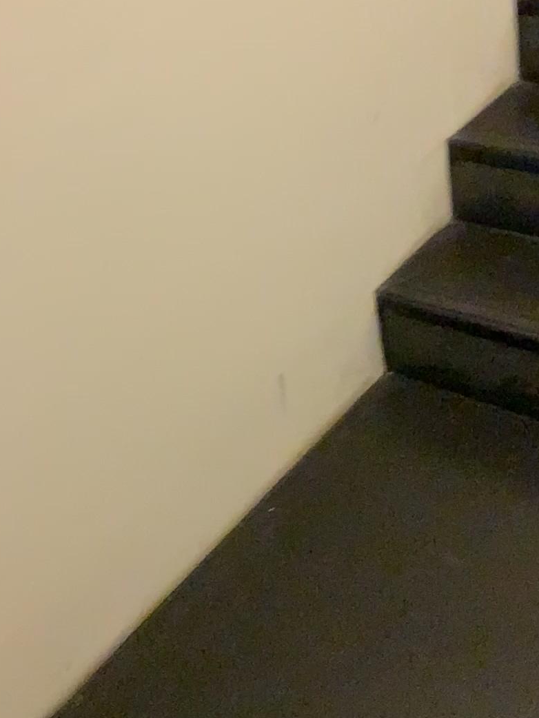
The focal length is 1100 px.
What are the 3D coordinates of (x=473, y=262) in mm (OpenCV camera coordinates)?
(364, -172, 1977)

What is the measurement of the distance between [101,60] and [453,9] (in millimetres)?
841

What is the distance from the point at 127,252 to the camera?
56.2 inches

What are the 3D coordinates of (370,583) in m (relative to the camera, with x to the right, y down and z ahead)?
(0.15, 0.33, 1.66)

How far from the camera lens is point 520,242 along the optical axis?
6.54 ft

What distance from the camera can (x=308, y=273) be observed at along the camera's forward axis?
5.81 feet

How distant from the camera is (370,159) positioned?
182cm

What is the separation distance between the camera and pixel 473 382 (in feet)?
6.28

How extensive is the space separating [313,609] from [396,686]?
18cm

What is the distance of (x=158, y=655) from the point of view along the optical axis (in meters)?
1.61

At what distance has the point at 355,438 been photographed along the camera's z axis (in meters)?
1.92

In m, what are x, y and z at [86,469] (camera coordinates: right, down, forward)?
(-0.25, 0.15, 1.48)

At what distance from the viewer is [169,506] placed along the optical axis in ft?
5.40

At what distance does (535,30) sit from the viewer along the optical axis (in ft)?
6.82
